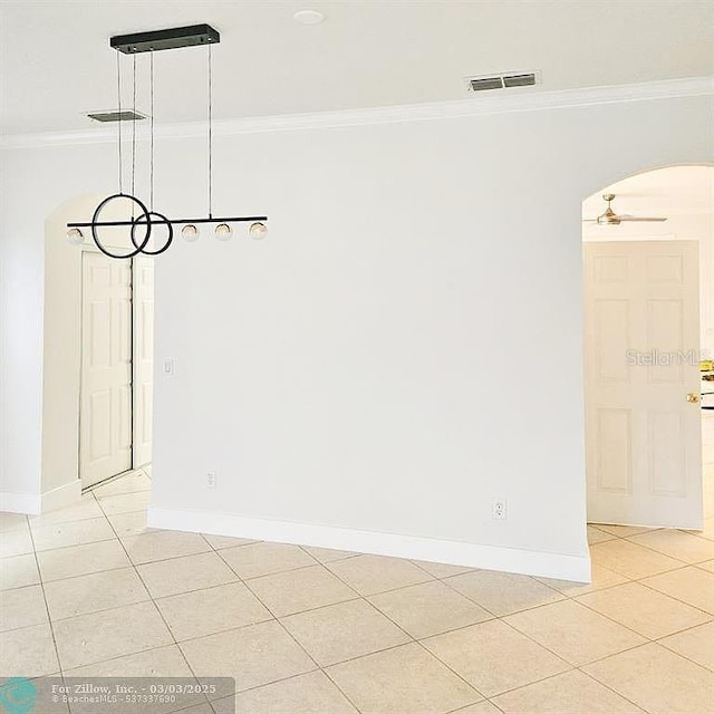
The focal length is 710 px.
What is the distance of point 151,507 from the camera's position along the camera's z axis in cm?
484

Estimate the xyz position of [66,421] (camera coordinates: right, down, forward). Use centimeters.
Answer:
(-218, 48, 534)

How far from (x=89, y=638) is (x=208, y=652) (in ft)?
1.86

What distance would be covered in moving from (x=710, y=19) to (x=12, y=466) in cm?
501

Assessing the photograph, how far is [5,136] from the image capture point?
4934 mm

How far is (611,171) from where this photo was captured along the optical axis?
3818mm

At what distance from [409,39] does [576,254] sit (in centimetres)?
150

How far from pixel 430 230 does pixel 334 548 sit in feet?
6.65

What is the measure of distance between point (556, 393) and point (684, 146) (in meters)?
1.45

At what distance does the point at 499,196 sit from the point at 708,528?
2.69m

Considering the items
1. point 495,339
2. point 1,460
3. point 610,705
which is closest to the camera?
point 610,705

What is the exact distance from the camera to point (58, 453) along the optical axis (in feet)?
17.3

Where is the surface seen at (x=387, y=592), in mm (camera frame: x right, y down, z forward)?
(162, 1243, 3738)

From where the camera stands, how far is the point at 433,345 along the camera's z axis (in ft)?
13.7

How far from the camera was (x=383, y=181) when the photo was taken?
4250mm

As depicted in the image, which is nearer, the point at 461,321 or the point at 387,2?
the point at 387,2

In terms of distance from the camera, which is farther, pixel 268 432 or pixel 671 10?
pixel 268 432

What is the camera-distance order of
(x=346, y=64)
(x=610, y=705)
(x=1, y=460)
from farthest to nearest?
(x=1, y=460) → (x=346, y=64) → (x=610, y=705)

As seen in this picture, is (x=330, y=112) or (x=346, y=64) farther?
(x=330, y=112)

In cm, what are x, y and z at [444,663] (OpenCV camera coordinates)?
(37, 128, 298)

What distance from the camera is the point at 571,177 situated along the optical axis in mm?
3889

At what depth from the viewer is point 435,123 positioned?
4121mm

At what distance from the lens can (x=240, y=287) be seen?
15.0 ft
